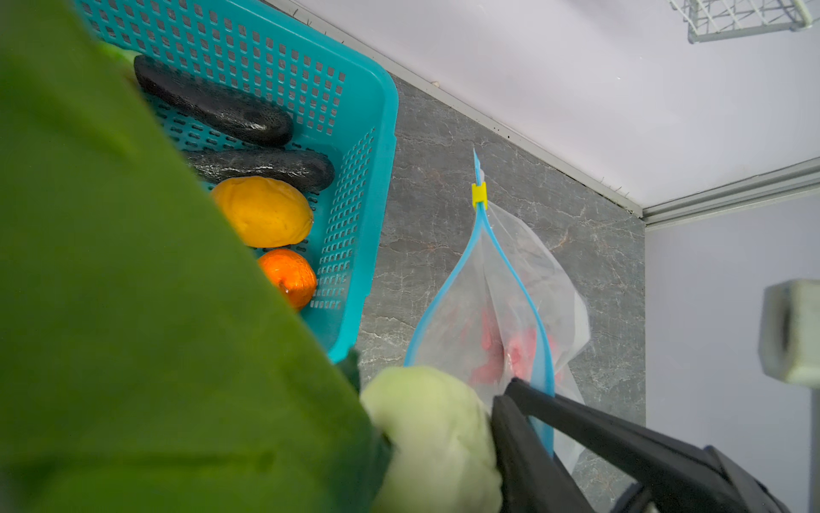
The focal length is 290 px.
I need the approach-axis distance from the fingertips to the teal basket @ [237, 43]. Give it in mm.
It's 241 millimeters.

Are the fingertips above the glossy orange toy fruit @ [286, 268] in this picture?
No.

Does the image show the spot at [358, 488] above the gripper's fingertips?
No.

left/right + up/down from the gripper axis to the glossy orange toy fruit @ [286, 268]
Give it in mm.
Aligning the claw with the glossy orange toy fruit @ [286, 268] in the gripper's frame takes 115 millimeters left and 42 millimeters down.

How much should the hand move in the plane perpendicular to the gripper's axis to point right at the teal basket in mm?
Move the gripper 152 millimeters left and 127 millimeters up.

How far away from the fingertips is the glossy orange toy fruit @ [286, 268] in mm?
My estimate: 209 millimeters.

